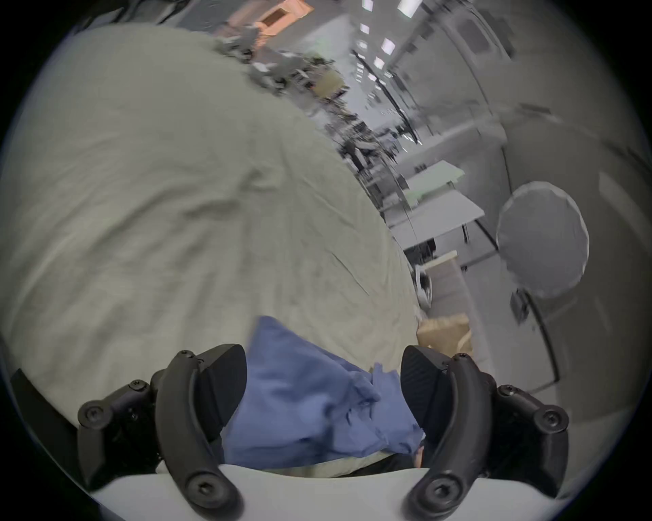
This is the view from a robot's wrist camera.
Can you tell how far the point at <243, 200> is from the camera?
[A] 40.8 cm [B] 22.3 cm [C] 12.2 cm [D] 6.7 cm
B
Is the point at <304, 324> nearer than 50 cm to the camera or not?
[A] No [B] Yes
B
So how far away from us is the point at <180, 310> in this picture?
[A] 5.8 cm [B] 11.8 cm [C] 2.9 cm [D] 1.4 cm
B
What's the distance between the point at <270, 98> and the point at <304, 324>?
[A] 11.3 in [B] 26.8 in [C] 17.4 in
B
